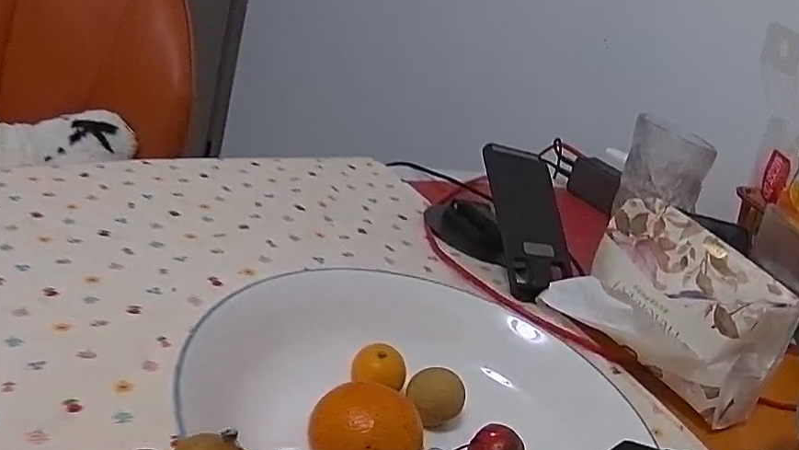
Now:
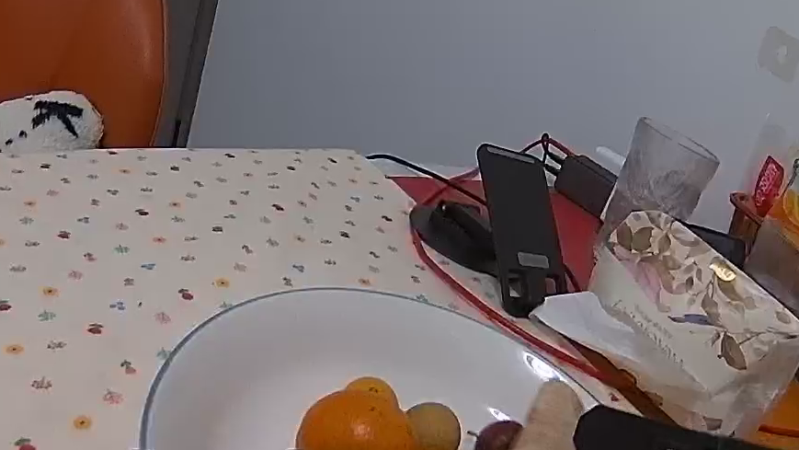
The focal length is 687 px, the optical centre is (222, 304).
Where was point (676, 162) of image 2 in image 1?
[674, 153]
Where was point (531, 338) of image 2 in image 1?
[537, 319]
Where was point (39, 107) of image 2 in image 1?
[75, 125]
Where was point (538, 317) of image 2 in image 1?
[543, 300]
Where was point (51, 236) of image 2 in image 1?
[92, 233]
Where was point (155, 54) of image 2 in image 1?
[184, 73]
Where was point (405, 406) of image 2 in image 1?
[411, 372]
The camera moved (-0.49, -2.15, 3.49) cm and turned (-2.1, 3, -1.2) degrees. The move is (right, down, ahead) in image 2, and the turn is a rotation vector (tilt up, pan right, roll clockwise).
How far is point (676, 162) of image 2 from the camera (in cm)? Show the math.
Match in image 1: (674, 153)
Lens distortion: too large to triangulate
Depth by eye ≈ 42.7 cm
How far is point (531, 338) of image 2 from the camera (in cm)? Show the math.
Match in image 1: (537, 319)
Lens distortion: too large to triangulate
Depth by eye ≈ 36.4 cm
